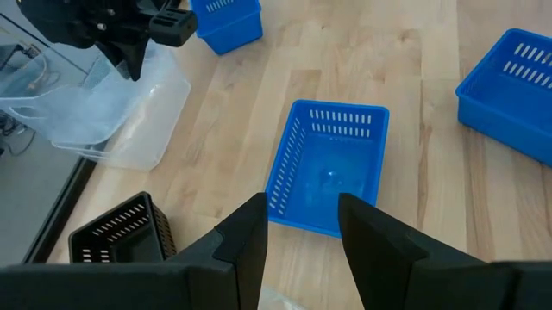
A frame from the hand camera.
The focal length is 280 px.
What move in the plane at right angles to the fingers makes the tool tip face the black basket at x=125, y=237 head-on?

Left: 21.7cm; down: 17.3cm

In the gripper's own frame, what is the left/right and up/down move toward the blue basket at x=504, y=90?

Right: 26.7cm; up: 1.7cm

would 14cm of forward travel leave the gripper short of the blue basket at x=504, y=90
(yes/no)

Yes

